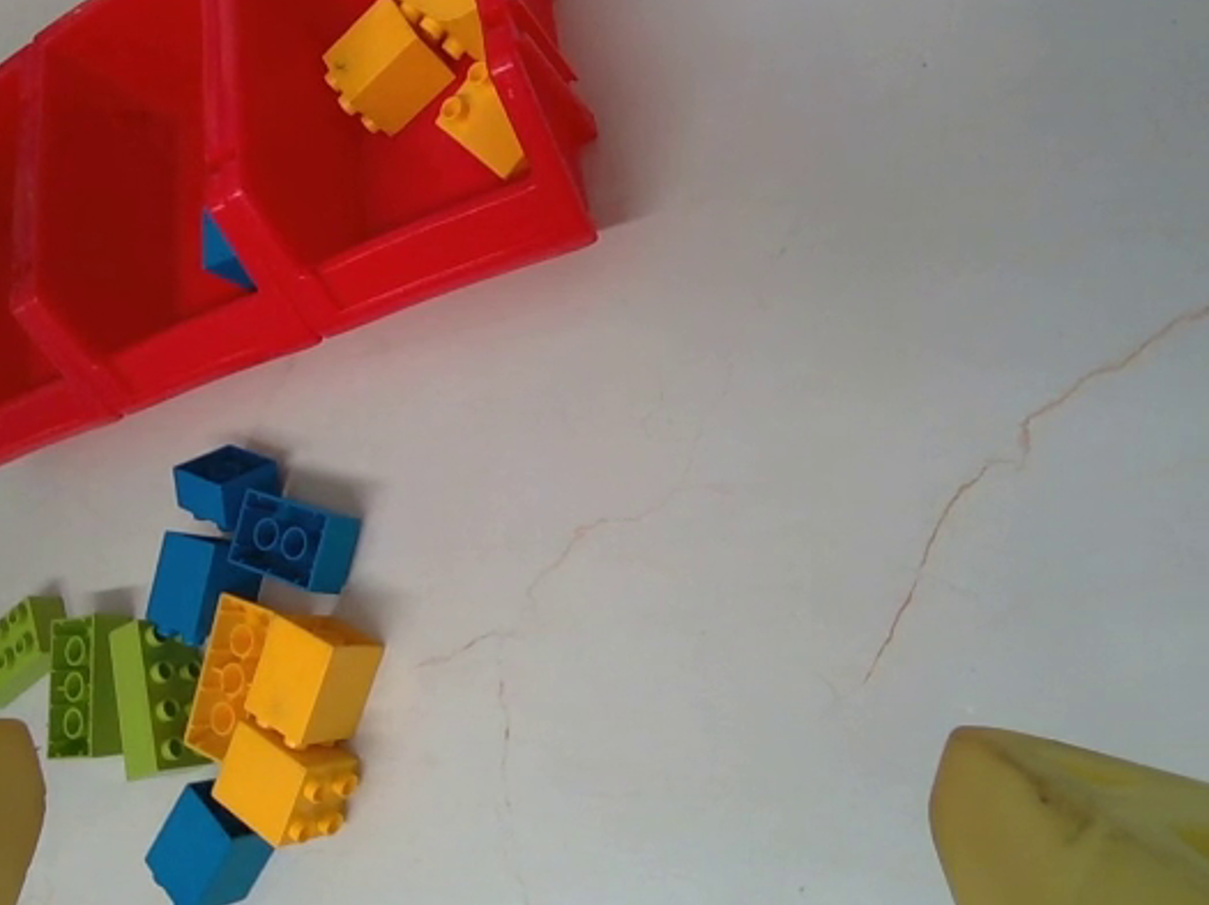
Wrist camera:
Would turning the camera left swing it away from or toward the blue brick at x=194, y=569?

toward

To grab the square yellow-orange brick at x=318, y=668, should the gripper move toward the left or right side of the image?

left

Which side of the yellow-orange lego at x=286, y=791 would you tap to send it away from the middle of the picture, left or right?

right

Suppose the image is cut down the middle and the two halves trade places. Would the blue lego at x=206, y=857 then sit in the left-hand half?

no

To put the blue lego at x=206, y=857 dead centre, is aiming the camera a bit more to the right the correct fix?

no

